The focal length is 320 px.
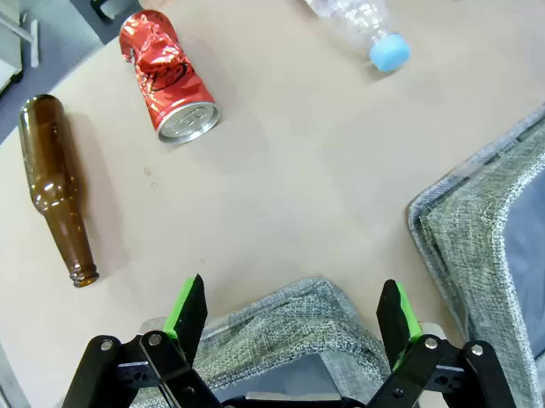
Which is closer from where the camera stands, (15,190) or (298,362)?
(298,362)

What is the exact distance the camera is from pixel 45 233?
0.28 meters

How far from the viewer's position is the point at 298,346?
5.10 inches

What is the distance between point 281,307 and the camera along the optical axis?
0.703 ft

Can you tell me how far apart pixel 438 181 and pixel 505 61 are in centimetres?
15.5

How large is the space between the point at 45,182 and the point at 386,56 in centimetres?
30.9

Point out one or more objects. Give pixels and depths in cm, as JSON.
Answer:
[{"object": "brown bottle", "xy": [55, 192], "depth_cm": 24.4}]

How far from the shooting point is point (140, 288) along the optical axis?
0.26 m

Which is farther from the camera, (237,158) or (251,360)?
(237,158)

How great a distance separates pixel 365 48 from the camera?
236 millimetres

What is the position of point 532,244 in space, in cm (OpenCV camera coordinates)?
(22.0, 3.3, 20.5)

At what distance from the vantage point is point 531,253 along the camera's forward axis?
20.4 cm

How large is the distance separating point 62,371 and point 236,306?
225 millimetres

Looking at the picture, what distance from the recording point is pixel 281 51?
260mm

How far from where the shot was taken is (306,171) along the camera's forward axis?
9.68 inches

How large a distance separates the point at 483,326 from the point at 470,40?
0.25 m

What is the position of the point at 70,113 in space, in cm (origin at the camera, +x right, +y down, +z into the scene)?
(-21.8, -9.9, 28.9)

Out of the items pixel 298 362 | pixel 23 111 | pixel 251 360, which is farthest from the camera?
pixel 23 111
